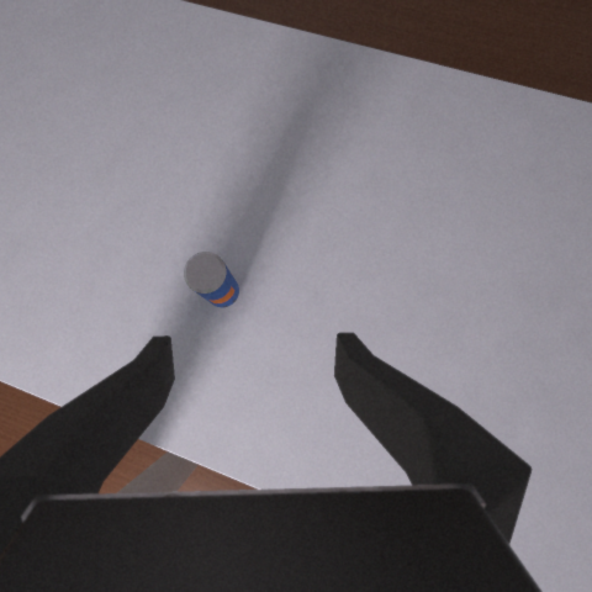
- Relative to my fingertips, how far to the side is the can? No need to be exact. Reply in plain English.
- Centering the tool tip on the can calls for a sideways translation of 50 millimeters left.
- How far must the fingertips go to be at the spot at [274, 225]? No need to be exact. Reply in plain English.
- The gap between the jaw tips and the spot at [274, 225] is about 445 millimeters.
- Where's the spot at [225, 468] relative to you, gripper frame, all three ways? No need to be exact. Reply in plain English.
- Seen from the gripper's frame, the fingertips reach the spot at [225, 468] by moving 43 millimeters left, 330 millimeters down and 274 millimeters forward.
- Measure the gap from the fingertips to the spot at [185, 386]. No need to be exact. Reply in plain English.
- The distance separating the spot at [185, 386] from the fingertips is 419 millimeters.
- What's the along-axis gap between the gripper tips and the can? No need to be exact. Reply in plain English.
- The approach depth from the fingertips to the can is about 276 millimeters.
